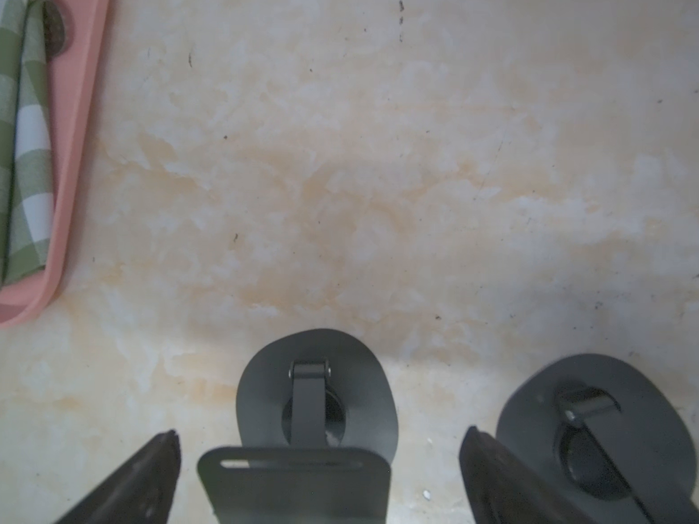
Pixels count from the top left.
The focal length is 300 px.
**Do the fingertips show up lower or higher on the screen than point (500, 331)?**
lower

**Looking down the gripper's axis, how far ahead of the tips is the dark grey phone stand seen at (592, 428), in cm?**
2.1 cm

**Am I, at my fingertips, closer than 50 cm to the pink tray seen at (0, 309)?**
yes

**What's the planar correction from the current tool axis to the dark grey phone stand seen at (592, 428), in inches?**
4.5 in right / 0.8 in down

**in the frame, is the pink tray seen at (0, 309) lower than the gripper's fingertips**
no

